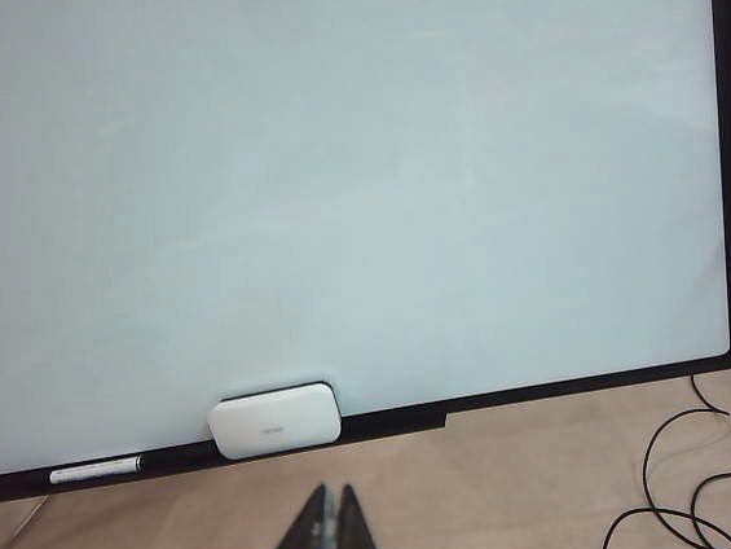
**Question:** remaining fingertip advance to the whiteboard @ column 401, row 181?
**Answer:** Around 421 mm to go.

**Question:** How far left or right of the fingertips is the whiteboard?
**Answer:** 10 mm to the right, approximately.

